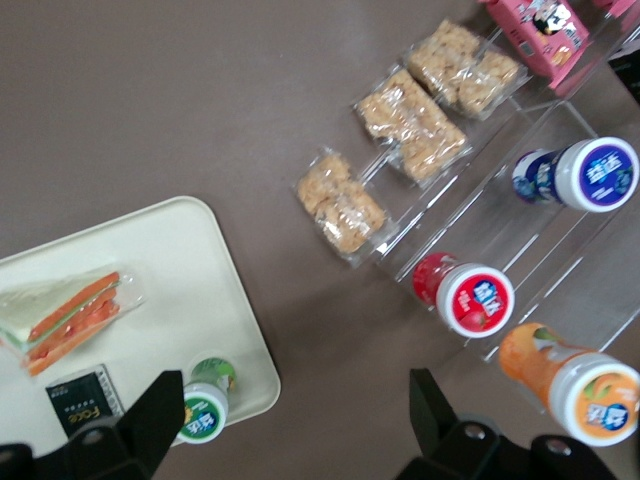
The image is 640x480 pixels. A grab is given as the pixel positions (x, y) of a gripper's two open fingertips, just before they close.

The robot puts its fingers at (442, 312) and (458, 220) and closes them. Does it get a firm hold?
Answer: No

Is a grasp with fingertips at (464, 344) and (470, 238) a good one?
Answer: Yes

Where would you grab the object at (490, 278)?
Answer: [[437, 332], [485, 252]]

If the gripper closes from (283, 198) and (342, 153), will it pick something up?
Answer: No

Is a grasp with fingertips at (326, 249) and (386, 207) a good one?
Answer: Yes

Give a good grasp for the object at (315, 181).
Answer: [[307, 229], [371, 182]]

